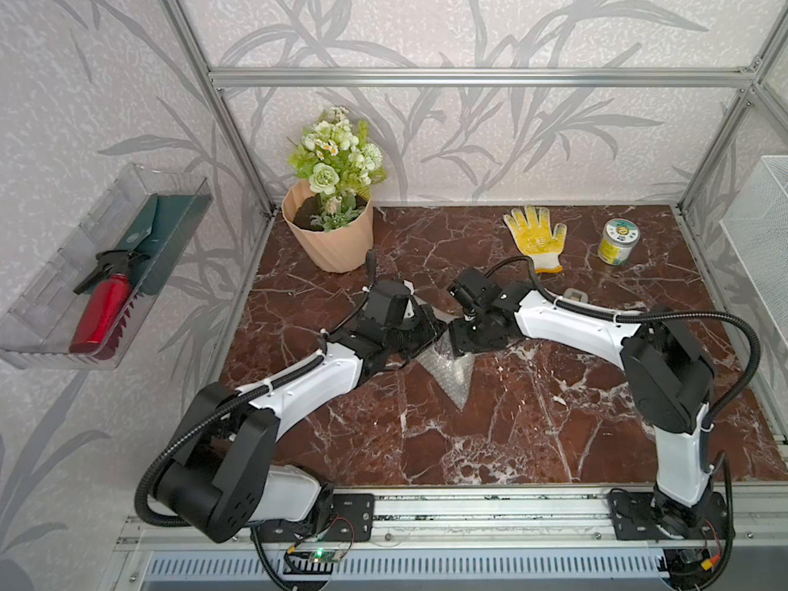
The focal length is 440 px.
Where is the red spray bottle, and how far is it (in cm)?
(95, 331), 57.3 cm
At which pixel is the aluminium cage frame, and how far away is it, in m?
(222, 80), 0.949 m
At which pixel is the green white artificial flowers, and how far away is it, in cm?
(335, 154), 91.7 cm
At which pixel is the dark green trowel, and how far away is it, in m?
(158, 231), 0.736 m
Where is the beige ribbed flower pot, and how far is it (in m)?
(345, 250), 0.983 m
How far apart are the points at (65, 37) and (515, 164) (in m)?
0.906
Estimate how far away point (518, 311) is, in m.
0.643
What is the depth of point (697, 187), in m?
1.191
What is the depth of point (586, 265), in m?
1.104
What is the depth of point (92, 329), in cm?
57.2
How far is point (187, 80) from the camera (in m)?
0.918
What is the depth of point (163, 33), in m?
0.846
